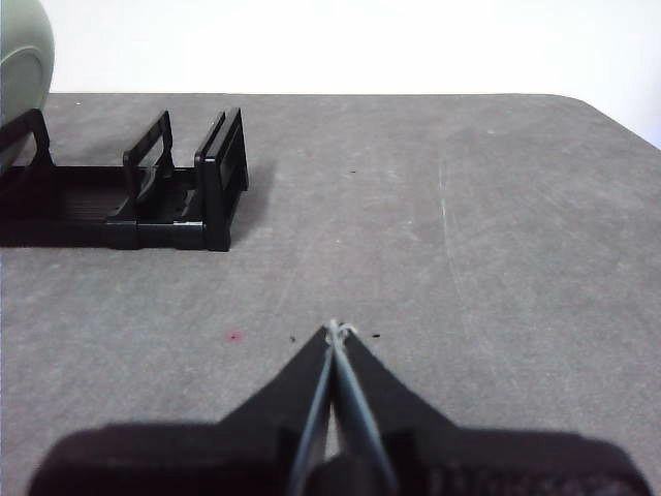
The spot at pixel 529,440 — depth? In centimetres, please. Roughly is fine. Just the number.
6

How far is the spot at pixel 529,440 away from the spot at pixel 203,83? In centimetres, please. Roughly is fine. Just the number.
74

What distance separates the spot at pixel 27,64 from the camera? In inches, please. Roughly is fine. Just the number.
14

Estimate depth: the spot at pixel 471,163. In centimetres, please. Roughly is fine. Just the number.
51

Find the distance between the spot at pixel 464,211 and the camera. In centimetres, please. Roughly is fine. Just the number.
42

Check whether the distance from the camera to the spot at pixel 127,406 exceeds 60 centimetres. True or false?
false

